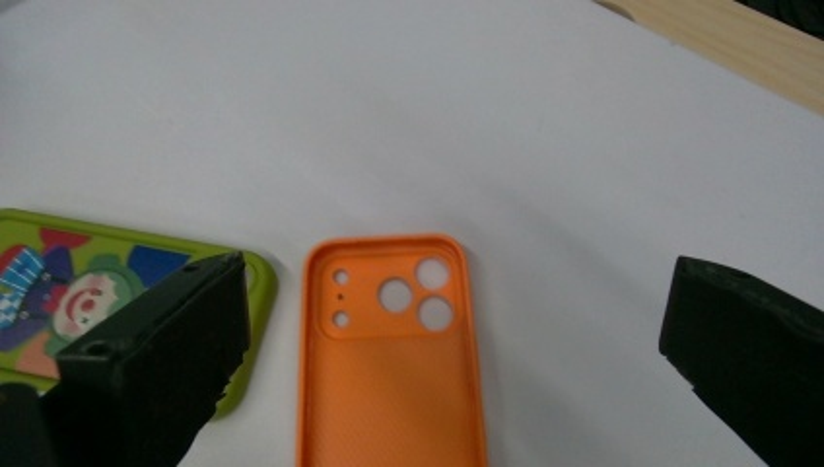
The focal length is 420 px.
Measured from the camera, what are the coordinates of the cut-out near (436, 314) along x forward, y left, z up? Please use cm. 19.4, -1.1, -3.7
